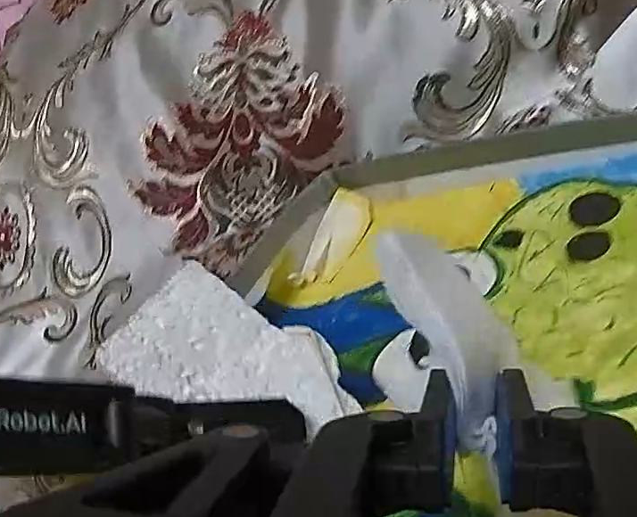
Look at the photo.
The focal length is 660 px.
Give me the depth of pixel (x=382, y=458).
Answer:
94 mm
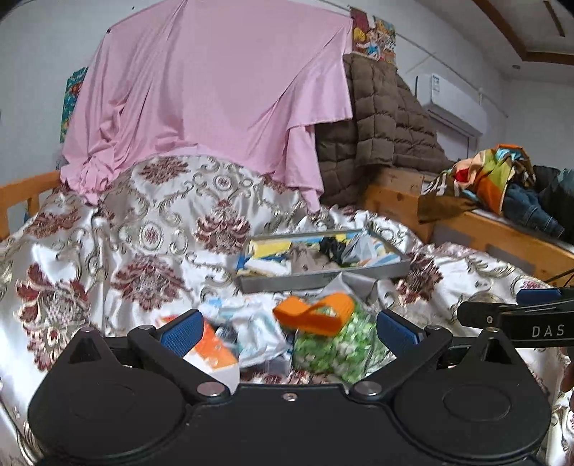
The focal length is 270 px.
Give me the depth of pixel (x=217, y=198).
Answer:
741 mm
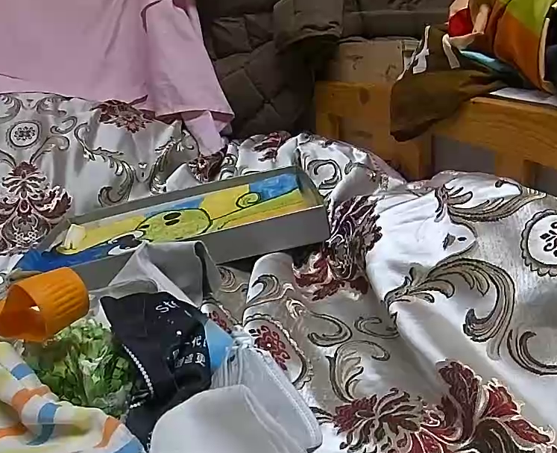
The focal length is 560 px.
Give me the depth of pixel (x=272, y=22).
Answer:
992 mm
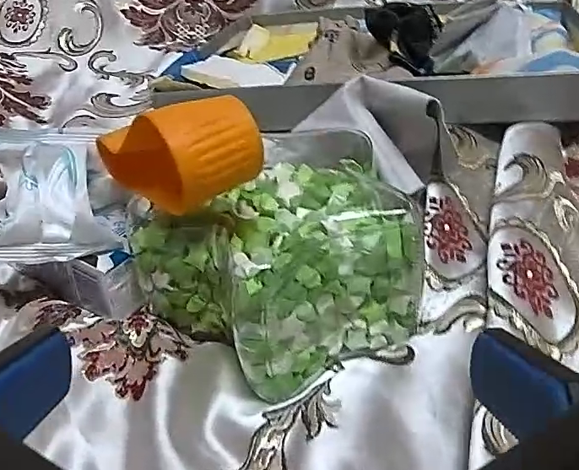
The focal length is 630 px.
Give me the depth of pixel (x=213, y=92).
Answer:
434 mm
